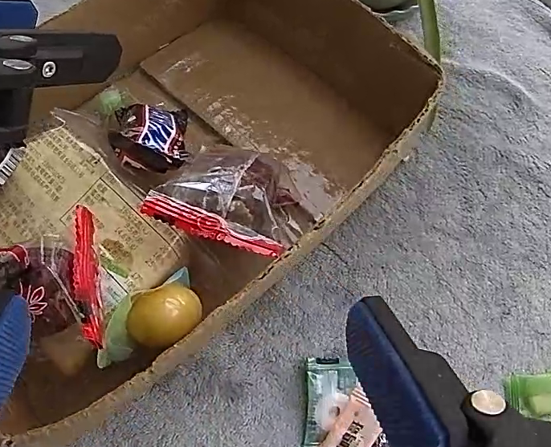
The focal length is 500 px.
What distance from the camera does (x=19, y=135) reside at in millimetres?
105

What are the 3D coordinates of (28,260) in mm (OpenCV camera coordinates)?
(-83, 14, 152)

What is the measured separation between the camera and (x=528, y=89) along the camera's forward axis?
315 mm

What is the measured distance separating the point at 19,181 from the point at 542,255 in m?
0.281

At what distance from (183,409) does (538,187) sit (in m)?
0.239

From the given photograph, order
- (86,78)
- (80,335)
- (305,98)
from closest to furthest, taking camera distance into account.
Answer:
(86,78), (80,335), (305,98)

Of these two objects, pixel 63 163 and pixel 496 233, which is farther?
pixel 496 233

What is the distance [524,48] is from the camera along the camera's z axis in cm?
33.5

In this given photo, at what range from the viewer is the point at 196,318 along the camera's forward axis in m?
0.186

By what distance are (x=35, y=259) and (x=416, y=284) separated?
0.180m

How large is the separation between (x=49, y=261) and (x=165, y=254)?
1.94 inches

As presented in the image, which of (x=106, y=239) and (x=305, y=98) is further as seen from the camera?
(x=305, y=98)

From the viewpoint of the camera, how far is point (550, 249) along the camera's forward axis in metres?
0.260

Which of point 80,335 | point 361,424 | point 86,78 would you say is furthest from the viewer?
point 361,424

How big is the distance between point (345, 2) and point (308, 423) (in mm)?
211

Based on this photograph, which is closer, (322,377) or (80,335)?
(80,335)

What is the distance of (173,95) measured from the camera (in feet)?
0.912

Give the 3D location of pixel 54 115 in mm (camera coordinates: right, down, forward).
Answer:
(-109, -53, 222)

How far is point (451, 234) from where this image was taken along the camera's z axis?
0.260 meters

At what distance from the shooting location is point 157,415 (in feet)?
0.682

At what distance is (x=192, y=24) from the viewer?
0.983ft

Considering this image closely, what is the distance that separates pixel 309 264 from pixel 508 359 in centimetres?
11.9

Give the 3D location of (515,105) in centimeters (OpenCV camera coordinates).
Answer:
(16.8, -7.5, 30.5)
